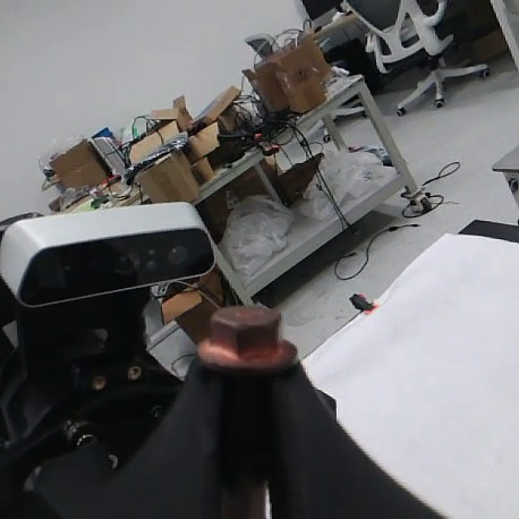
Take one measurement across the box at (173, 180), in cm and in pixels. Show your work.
Actual span ≈ 21.0 cm
Opposite edges: (149, 195), (192, 170)
Span in pixels = √((192 - 149)² + (195 - 170)²) = 50 px
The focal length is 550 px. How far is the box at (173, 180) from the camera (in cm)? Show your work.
Depth = focal length × actual span / span in pixels = 550 × 21.0 / 50 = 231.0 cm
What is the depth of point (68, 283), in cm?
15.9
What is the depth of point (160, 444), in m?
0.086
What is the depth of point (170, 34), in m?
3.890
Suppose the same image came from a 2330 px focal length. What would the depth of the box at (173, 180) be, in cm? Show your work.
Depth = focal length × actual span / span in pixels = 2330 × 21.0 / 50 = 978.6 cm
